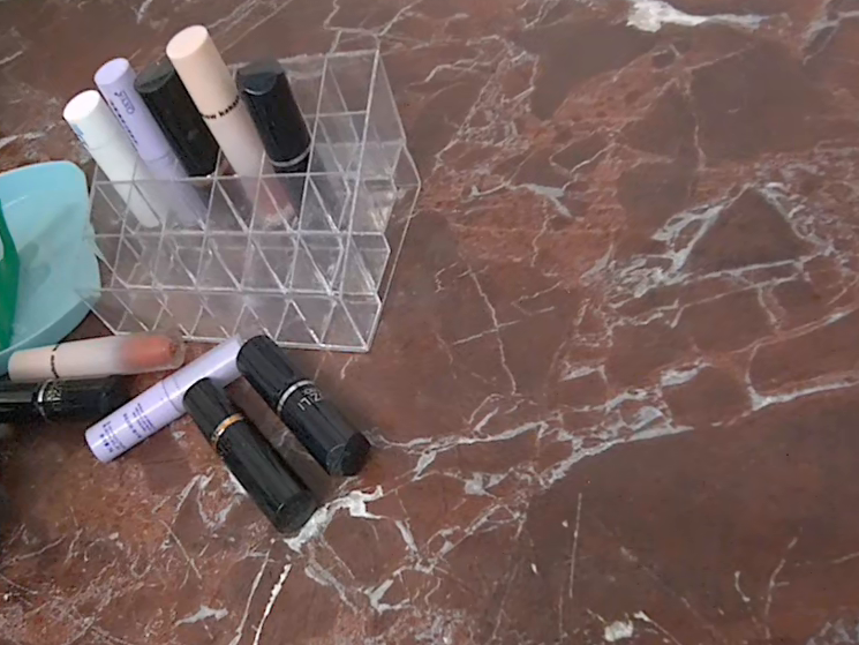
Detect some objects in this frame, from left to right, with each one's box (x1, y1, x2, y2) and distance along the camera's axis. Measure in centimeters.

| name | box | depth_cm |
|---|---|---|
| pink lip gloss tube | [8, 333, 180, 383] | 37.3 |
| pink lip gloss tube | [85, 338, 242, 462] | 35.0 |
| clear acrylic lipstick organizer | [91, 50, 419, 352] | 36.9 |
| black lipstick tube | [136, 57, 220, 178] | 32.9 |
| pink lip gloss tube | [166, 25, 287, 220] | 31.3 |
| black lipstick tube | [184, 381, 316, 534] | 30.8 |
| black lipstick tube | [238, 335, 370, 475] | 30.7 |
| black lipstick tube | [238, 61, 311, 174] | 31.0 |

